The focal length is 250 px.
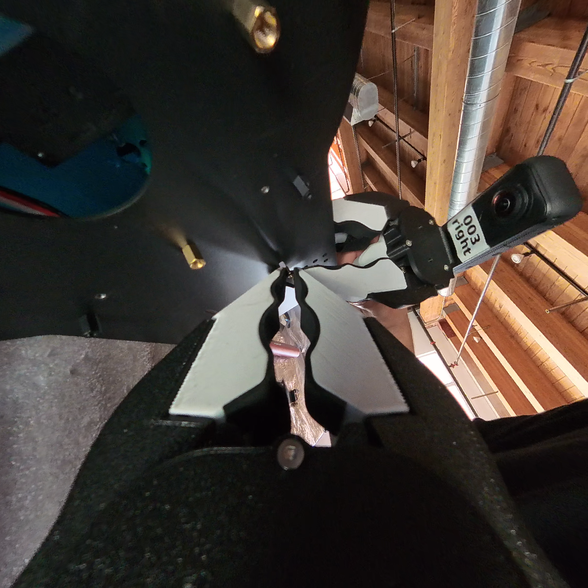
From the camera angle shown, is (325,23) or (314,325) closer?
(325,23)

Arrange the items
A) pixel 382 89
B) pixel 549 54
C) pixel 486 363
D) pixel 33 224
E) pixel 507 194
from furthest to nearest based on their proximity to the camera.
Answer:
pixel 382 89 → pixel 486 363 → pixel 549 54 → pixel 507 194 → pixel 33 224

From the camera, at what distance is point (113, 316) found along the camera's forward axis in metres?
0.110

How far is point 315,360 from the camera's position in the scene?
0.078 metres

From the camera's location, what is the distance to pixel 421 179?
4.765 metres

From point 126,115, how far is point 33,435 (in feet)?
0.368

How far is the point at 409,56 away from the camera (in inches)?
141.06

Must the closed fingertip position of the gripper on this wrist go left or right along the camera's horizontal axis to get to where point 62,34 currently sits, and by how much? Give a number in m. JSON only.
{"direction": "left", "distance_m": 0.038}

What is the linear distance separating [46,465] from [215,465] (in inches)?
3.48

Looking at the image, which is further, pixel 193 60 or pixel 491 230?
pixel 491 230

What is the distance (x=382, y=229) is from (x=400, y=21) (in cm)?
461.0

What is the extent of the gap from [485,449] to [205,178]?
103mm

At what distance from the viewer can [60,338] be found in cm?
10.7

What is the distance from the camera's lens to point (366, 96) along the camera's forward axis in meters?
3.739

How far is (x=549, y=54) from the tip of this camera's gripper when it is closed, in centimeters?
296.5

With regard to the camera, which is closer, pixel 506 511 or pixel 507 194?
pixel 506 511

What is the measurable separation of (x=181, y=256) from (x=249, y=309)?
0.035 meters

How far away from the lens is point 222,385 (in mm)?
70

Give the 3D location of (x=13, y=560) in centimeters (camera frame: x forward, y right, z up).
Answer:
(7.5, -8.5, -8.1)

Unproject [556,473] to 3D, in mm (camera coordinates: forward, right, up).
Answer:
(199, 212, -145)

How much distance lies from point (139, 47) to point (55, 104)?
26 millimetres

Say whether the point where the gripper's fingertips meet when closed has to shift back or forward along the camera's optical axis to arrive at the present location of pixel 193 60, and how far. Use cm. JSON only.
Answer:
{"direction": "back", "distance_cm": 10.1}

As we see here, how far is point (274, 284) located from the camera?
116 mm

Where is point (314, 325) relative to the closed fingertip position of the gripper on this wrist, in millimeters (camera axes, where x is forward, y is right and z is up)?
(-56, 8, -27)

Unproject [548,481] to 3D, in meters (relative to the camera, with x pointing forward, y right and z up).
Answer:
(0.199, 0.205, -0.151)

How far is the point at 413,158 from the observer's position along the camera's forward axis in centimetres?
465.6

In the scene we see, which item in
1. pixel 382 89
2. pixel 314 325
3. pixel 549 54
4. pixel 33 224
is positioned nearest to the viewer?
pixel 33 224
